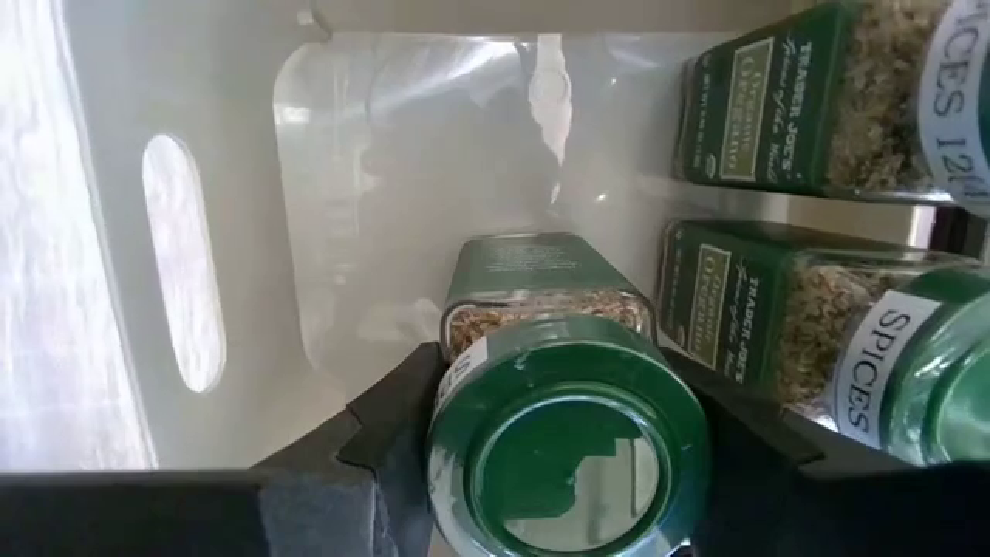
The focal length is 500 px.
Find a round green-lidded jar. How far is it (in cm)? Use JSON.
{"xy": [568, 466], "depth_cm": 7.5}
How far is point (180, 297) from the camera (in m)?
0.170
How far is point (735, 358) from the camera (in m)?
0.124
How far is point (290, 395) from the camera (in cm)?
18.1
